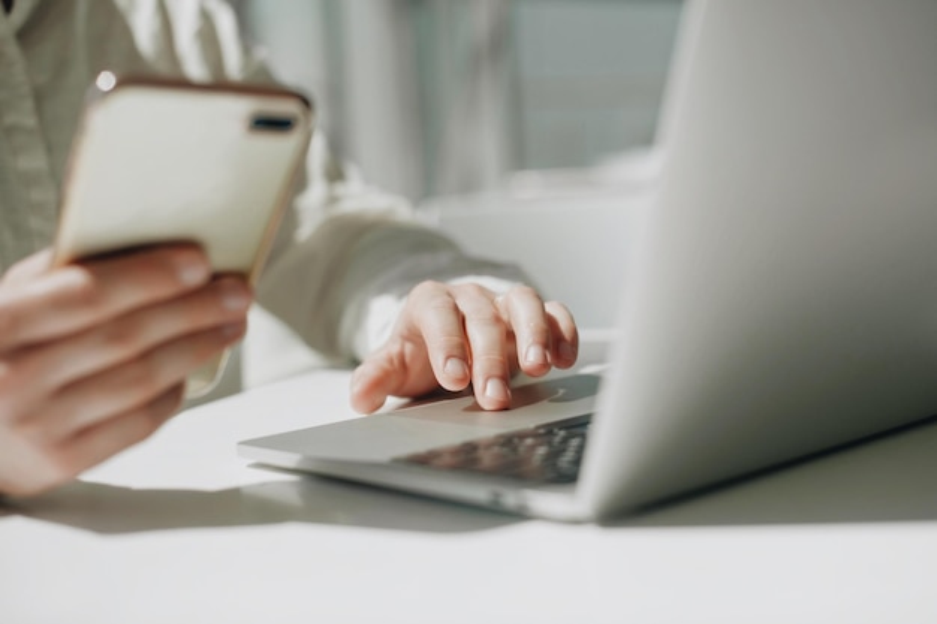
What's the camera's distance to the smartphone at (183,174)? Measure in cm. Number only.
41.4

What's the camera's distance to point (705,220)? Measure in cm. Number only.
35.9

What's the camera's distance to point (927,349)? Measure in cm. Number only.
46.8

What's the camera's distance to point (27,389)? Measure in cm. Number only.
41.4

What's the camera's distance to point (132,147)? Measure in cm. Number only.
39.8

